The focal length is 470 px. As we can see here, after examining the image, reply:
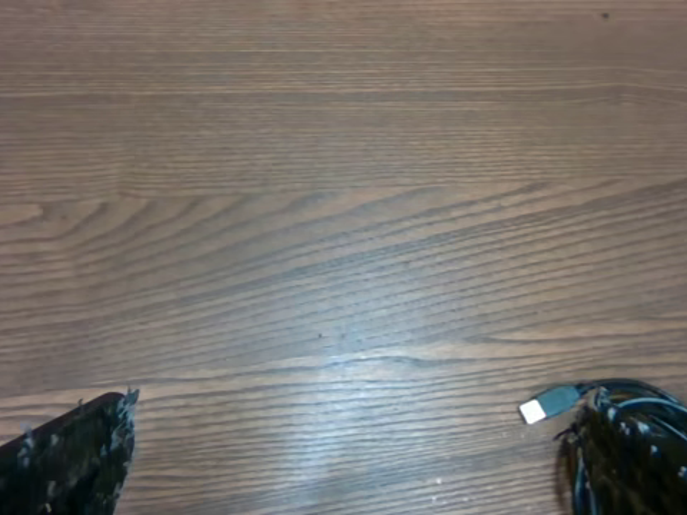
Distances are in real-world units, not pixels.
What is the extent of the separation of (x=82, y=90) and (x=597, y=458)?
15.44 inches

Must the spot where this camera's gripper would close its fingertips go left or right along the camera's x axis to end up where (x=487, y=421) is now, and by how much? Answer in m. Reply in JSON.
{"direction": "right", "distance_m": 0.091}

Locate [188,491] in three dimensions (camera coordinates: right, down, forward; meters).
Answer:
(-0.087, 0.131, 0.263)

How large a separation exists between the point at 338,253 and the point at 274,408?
111 mm

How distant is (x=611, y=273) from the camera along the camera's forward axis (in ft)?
1.16

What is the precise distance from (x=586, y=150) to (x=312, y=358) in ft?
0.98

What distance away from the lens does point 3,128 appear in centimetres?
33.0

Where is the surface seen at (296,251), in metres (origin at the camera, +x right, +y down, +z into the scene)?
(-0.032, -0.004, 0.326)

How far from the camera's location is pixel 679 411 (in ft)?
0.93

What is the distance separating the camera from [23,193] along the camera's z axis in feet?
1.03

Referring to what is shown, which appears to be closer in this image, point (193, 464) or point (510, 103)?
point (193, 464)

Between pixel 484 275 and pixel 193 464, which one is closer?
pixel 193 464

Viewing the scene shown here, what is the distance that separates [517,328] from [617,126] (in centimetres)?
23.1

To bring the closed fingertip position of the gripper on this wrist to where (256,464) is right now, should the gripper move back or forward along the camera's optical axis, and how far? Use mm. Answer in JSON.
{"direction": "forward", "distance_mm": 178}

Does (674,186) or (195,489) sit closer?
(195,489)

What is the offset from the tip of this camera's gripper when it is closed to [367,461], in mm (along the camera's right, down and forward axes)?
(11, 90, 186)

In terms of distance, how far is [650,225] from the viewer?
14.85 inches

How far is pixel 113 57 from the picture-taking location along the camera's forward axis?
365 millimetres

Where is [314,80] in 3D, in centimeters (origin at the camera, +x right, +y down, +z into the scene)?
(-2.4, -14.5, 38.4)

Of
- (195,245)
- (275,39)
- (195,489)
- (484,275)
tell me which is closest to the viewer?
(195,489)

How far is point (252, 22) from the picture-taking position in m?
0.40

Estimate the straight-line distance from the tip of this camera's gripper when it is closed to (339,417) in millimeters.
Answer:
204

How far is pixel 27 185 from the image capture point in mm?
317

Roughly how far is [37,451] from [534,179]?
0.38 meters

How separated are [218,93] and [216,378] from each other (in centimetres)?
21.7

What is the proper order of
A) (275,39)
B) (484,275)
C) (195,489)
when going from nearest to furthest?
(195,489)
(484,275)
(275,39)

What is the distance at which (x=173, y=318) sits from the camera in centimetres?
29.8
